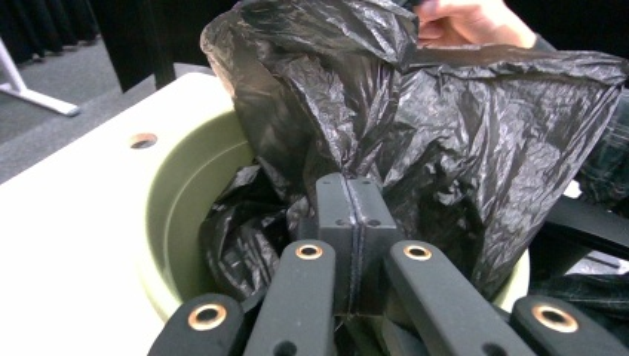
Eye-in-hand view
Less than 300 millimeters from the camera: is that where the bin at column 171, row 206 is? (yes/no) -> Yes.
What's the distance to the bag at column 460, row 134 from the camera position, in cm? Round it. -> The depth is 17 centimeters.
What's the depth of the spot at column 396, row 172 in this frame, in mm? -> Somewhere near 167 millimeters.
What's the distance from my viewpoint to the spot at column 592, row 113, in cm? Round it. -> Looks like 17 centimeters.
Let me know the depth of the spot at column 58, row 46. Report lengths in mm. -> That's 2100 millimeters.
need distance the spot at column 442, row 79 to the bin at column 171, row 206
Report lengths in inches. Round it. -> I get 7 inches.
